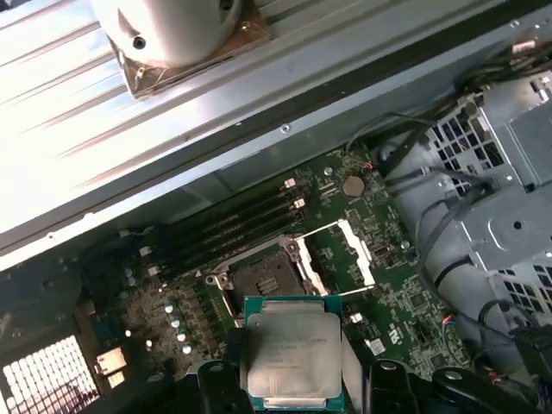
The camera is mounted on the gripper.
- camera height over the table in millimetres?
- It's 346 millimetres up.
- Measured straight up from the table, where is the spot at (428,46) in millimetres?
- Its height is 168 millimetres.
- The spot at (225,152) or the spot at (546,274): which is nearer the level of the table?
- The spot at (546,274) is lower.
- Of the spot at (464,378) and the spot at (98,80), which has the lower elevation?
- The spot at (98,80) is lower.
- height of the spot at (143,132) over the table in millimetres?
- Its height is 0 millimetres.
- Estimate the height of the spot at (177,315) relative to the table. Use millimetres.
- Its height is 20 millimetres.
